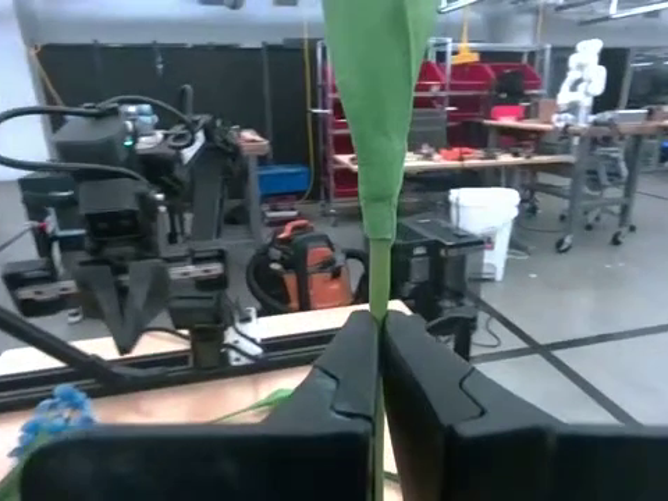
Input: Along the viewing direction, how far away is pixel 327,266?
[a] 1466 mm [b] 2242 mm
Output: b
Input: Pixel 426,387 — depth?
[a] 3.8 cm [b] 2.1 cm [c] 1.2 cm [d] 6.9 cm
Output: d
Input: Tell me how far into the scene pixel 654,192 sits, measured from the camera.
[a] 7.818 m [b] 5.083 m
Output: b
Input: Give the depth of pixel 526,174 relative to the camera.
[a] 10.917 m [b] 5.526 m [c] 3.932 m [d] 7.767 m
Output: c
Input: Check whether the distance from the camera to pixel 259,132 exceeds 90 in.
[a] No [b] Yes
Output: b
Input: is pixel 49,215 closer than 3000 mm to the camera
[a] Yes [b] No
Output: a
